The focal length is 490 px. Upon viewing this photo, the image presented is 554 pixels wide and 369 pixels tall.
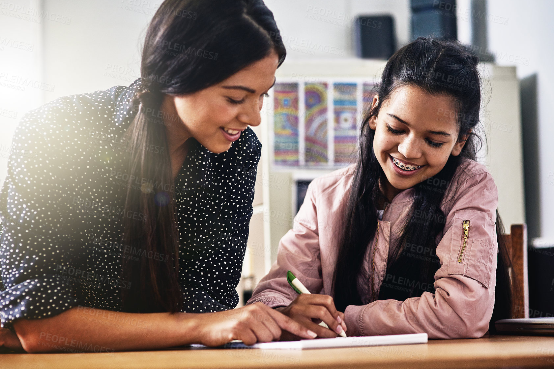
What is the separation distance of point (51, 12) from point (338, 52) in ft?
6.05

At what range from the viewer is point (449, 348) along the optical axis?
0.70 meters

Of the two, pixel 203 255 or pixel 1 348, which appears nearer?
pixel 1 348

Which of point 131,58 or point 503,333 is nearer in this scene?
point 503,333

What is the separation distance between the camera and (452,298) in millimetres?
919

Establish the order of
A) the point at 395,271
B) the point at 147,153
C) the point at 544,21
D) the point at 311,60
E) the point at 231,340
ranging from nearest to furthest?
1. the point at 231,340
2. the point at 147,153
3. the point at 395,271
4. the point at 544,21
5. the point at 311,60

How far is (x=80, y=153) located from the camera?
2.98 feet

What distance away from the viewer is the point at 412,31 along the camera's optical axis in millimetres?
2948

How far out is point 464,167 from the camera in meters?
1.14

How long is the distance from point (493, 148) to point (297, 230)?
1691mm

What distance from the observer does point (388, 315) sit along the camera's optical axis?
0.94m

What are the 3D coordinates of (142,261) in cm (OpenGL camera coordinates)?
(-25, -14, -90)

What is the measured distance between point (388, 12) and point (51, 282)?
292 centimetres

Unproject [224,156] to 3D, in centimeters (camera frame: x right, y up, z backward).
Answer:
(-12, 6, -110)

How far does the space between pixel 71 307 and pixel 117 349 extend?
100 millimetres

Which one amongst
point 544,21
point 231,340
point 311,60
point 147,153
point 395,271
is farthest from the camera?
point 311,60

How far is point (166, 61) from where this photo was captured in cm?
90

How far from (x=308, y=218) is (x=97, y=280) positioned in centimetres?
53

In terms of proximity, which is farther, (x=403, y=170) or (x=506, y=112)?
(x=506, y=112)

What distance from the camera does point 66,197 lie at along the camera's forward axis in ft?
2.85

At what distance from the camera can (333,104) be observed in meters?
2.64

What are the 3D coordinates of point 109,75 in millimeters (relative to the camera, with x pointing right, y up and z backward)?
(-1058, 690, -3080)

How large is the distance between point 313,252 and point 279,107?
4.91 ft
